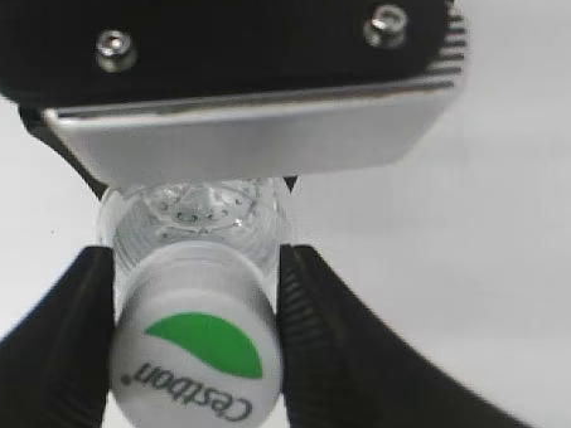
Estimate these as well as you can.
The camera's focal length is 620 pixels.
**Compute the displacement from the fingertips to the white cap in the end-effector frame. Reply in plain English.**
Approximately 0.0 inches to the left, 0.1 inches down and 0.7 inches back.

